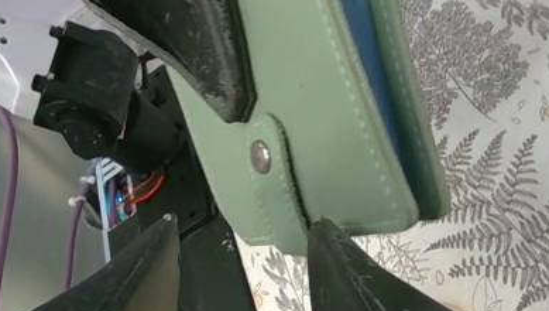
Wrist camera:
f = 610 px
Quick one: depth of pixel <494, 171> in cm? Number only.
40.1
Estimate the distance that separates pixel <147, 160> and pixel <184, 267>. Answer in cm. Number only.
10.4
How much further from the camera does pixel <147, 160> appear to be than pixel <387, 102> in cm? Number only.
39.4
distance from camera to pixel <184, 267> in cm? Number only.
49.8
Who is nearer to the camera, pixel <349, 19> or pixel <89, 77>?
pixel <349, 19>
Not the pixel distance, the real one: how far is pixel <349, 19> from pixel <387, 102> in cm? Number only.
2.1
